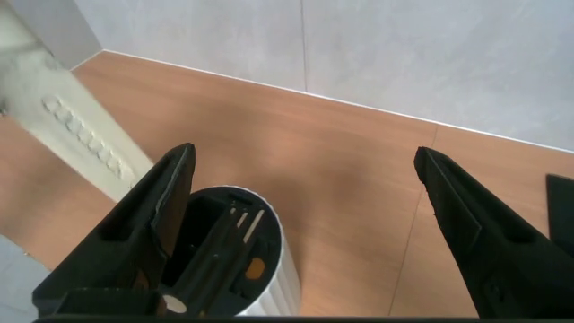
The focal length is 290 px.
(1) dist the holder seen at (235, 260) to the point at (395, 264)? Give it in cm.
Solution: 30.6 cm.
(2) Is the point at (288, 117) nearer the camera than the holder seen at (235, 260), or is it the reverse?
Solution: The holder seen at (235, 260).
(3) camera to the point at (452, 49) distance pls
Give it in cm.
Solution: 54.6 cm.
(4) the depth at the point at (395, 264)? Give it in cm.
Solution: 47.0 cm.
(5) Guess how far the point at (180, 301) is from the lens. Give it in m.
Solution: 0.257 m.
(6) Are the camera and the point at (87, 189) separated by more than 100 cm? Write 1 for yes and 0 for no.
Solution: 0
